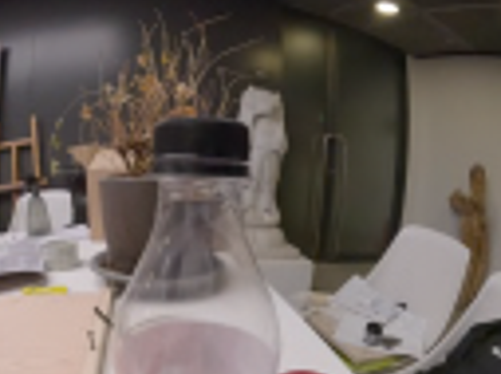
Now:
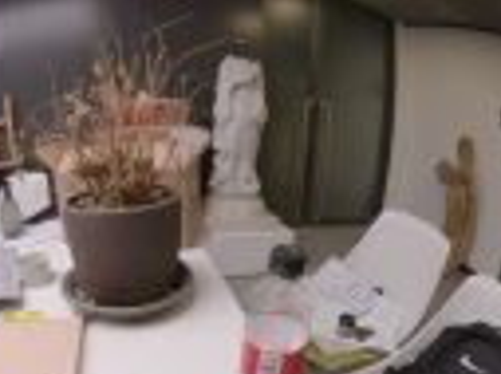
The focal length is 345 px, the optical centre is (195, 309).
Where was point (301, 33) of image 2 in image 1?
[318, 69]
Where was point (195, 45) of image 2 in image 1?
[217, 77]
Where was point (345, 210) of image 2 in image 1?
[362, 246]
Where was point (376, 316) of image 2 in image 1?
[402, 328]
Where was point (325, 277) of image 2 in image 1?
[348, 294]
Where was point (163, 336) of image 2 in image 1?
[198, 309]
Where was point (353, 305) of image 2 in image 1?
[377, 319]
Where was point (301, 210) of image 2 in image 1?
[320, 245]
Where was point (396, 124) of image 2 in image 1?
[410, 158]
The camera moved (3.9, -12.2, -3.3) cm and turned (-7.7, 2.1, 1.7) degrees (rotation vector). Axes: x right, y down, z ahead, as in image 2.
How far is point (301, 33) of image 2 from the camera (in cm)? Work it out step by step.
Same point in image 1: (318, 69)
Lens distortion: too large to triangulate
Estimated depth: about 229.5 cm
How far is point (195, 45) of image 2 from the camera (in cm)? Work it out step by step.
Same point in image 1: (217, 77)
Lens distortion: too large to triangulate
Estimated depth: about 215.9 cm
